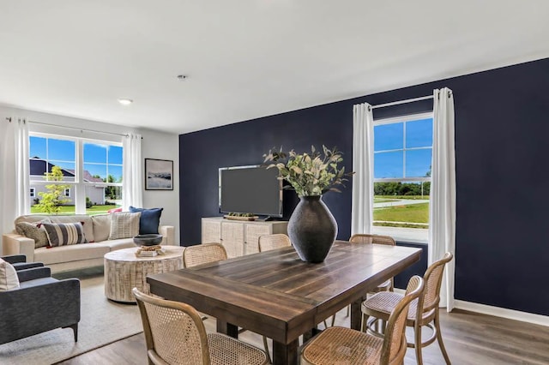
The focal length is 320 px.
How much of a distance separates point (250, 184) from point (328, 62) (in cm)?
261

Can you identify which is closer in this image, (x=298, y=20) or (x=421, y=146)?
(x=298, y=20)

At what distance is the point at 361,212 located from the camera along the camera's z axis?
156 inches

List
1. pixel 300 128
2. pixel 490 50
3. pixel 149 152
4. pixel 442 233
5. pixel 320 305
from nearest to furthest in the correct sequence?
1. pixel 320 305
2. pixel 490 50
3. pixel 442 233
4. pixel 300 128
5. pixel 149 152

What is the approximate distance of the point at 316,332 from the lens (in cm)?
213

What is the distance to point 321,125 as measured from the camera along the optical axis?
15.2 ft

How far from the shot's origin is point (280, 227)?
4.73 meters

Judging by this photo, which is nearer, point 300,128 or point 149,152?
point 300,128

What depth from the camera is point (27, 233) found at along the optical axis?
4.28 metres

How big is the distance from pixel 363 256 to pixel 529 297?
83.0 inches

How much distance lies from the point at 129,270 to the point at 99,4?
8.32 feet

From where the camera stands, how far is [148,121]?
5605 millimetres

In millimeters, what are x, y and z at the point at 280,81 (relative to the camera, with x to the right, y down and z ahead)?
(74, -1162, 3691)

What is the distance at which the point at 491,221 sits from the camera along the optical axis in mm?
3240

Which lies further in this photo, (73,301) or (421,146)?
(421,146)

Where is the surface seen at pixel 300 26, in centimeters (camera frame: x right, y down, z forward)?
(20, -119, 243)

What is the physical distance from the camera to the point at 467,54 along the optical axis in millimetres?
2934

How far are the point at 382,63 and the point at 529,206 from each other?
1.97m

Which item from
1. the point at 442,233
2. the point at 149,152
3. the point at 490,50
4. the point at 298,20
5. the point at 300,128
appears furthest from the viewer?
the point at 149,152

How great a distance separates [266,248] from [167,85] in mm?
2299

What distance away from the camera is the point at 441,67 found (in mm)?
3236

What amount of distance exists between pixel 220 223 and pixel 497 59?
13.7ft

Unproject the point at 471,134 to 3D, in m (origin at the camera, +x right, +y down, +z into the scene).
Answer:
(2.07, -0.50, 3.37)
